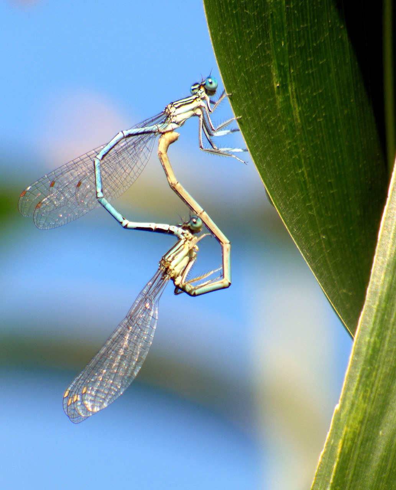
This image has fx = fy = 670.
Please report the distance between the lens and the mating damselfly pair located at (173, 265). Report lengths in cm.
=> 7.4
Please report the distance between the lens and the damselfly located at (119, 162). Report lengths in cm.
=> 8.1
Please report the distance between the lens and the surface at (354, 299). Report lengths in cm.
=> 5.4
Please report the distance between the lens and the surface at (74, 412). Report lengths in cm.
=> 7.8
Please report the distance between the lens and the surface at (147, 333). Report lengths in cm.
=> 8.0
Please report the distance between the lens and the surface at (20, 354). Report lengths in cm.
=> 10.4
